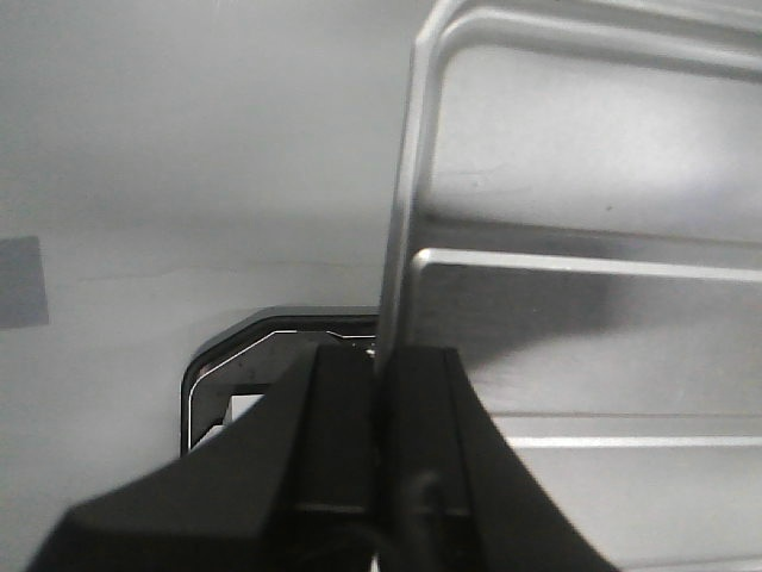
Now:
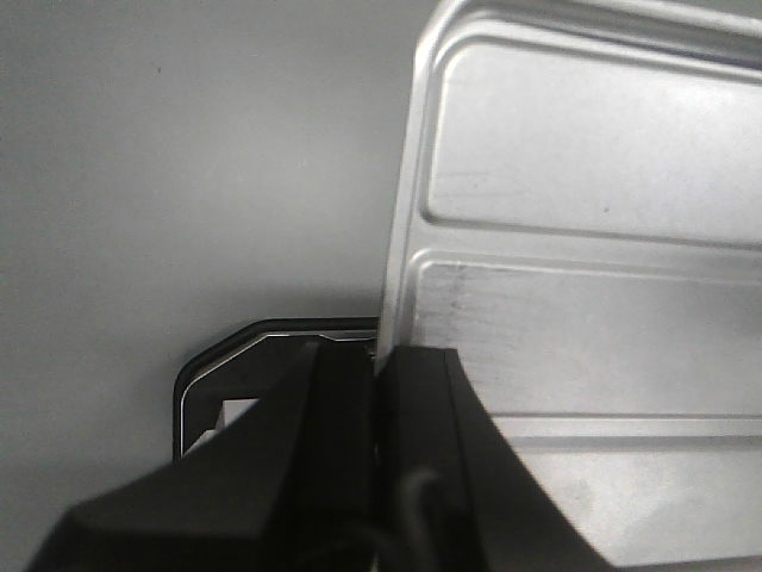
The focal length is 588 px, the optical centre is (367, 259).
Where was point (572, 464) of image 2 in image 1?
[578, 466]
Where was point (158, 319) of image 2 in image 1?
[166, 316]
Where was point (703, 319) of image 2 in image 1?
[713, 320]
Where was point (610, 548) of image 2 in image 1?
[617, 551]
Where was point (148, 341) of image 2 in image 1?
[155, 337]
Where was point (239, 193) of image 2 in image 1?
[246, 190]
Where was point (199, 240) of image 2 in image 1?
[206, 237]
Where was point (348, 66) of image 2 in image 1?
[355, 62]
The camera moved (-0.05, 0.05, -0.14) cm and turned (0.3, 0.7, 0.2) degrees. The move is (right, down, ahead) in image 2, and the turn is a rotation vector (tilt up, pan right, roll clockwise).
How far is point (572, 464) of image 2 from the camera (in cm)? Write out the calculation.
In image 1: (578, 466)
Lens distortion: small
Corrected for the turn = (578, 466) rotated by (-0.3, -0.7, -0.2) degrees = (571, 468)
Parallax in y = 468 - 464 = 4 px, too small to triangulate
Depth by eye: about 16.6 cm
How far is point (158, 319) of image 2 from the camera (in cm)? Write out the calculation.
In image 1: (166, 316)
Lens distortion: small
Corrected for the turn = (166, 316) rotated by (-0.3, -0.7, -0.2) degrees = (158, 320)
Parallax in y = 320 - 319 = 1 px, too small to triangulate
Depth by eye: about 92.3 cm
